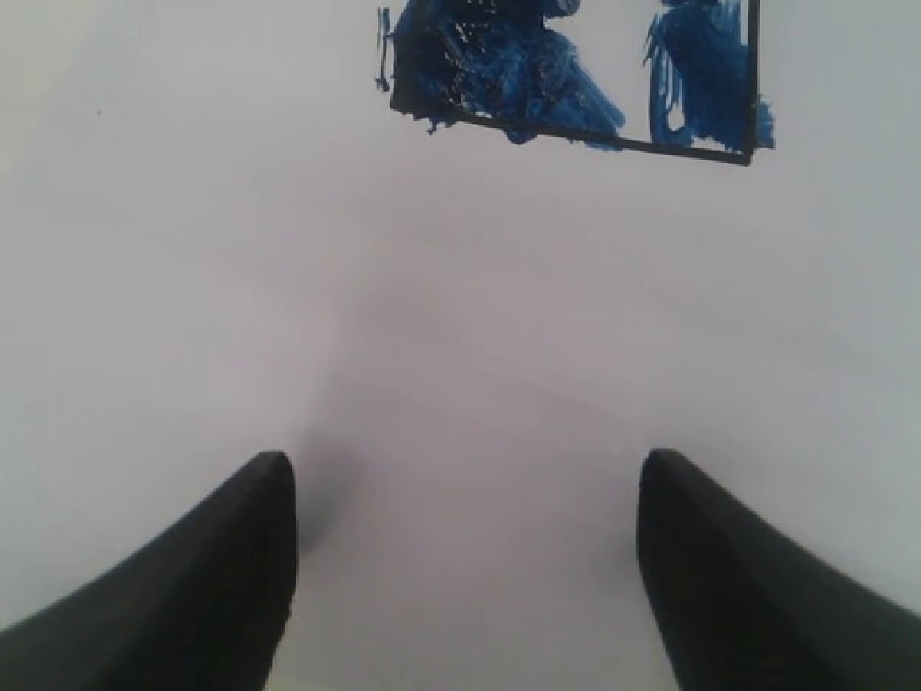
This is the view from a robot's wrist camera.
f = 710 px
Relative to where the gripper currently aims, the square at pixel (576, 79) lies 3 cm to the right and 6 cm up.
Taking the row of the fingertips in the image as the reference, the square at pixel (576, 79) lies above it.
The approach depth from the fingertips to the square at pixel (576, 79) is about 7 cm.
